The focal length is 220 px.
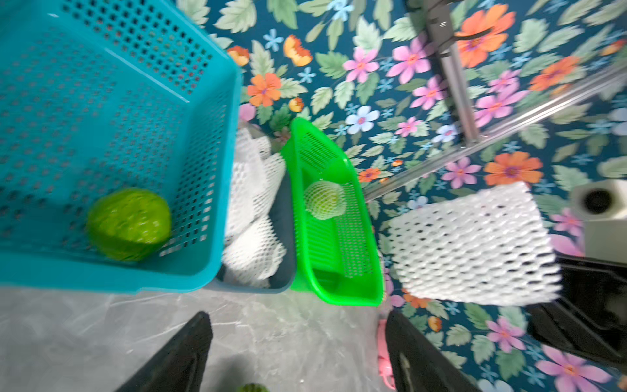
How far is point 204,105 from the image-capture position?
378 mm

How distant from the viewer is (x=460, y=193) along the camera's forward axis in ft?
2.342

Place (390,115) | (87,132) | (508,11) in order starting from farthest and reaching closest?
(390,115) → (508,11) → (87,132)

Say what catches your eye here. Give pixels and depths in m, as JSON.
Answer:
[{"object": "blue basket", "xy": [102, 272], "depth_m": 0.149}]

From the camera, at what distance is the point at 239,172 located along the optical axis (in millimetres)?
280

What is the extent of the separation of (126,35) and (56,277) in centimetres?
33.4

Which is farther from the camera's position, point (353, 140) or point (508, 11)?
point (353, 140)

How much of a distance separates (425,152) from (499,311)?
0.471m

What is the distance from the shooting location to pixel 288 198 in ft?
1.335

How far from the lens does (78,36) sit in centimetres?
29.8

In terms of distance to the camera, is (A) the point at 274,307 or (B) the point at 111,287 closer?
(B) the point at 111,287

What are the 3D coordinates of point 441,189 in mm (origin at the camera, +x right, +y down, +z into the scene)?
(480, -25, 758)

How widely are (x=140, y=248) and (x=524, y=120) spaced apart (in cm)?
93.1

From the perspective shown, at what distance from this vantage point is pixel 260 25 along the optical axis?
38.1 cm

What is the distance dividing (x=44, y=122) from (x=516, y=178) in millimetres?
970

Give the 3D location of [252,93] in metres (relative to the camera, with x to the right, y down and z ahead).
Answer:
(-0.111, -0.212, 0.478)

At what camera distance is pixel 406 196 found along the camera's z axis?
2.753ft

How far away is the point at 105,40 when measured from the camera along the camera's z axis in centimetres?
31.2
